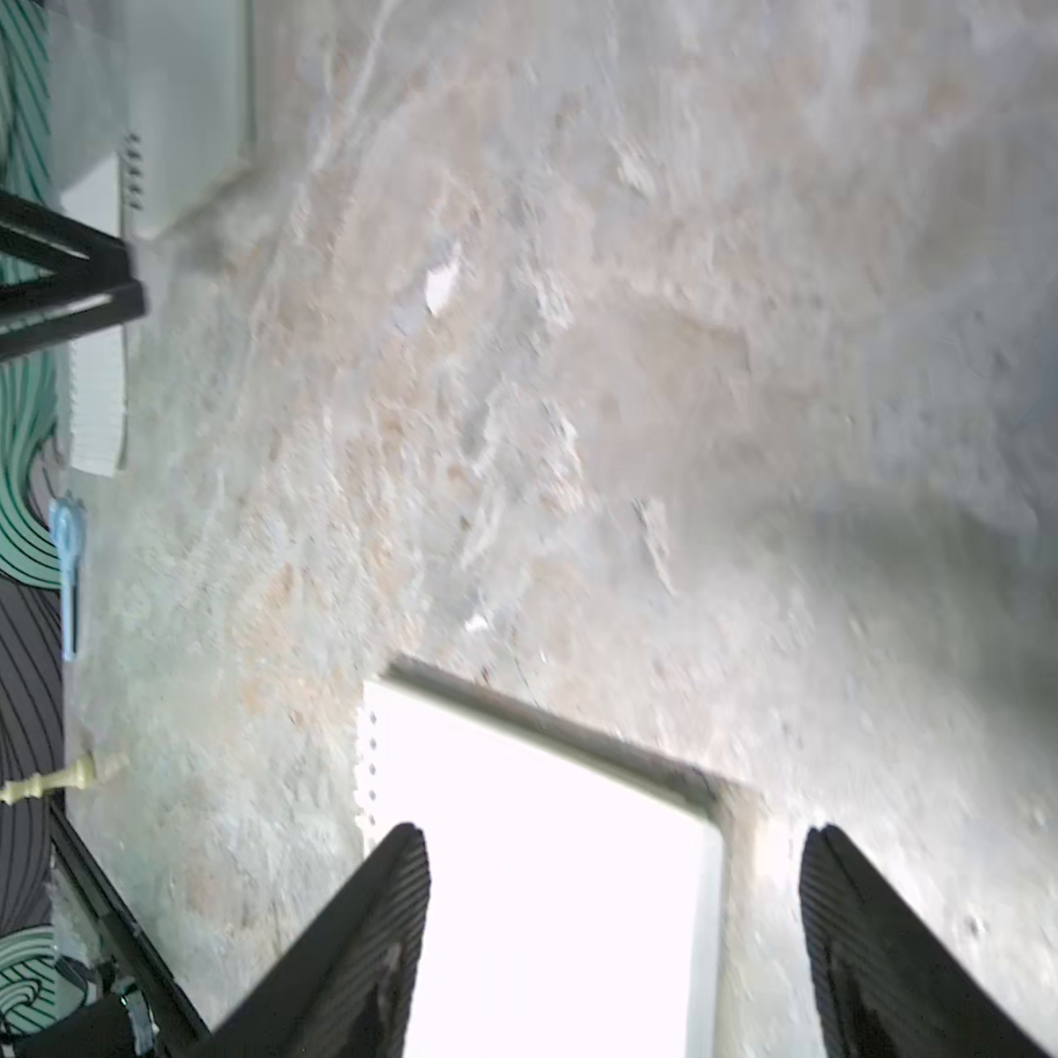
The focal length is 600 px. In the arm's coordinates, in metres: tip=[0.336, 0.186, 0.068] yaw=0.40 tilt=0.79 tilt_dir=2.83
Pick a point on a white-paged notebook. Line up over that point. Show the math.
White-paged notebook: pixel (569, 960)
Where the gripper would land: (768, 747)
Error right in the image ≈ -0.066 m
Error up in the image ≈ -0.075 m
Image right, in the arm's axes = (cos(yaw), sin(yaw)) = (cos(0.40), sin(0.40)) = (0.921, 0.389)
Image up, in the arm's axes = (-sin(yaw), cos(yaw)) = (-0.389, 0.921)
Move = error right × image right + error up × image up = -0.066 × (0.921, 0.389) + (-0.075) × (-0.389, 0.921) = (-0.032, -0.095) m
Goal = tip + move = (0.336, 0.186) + (-0.032, -0.095) = (0.304, 0.091) m
Length of the move = √((-0.032)² + (-0.095)²) = 0.100 m
Already lined up (within 0.02 m)? 0.100 ≥ 0.02, so no
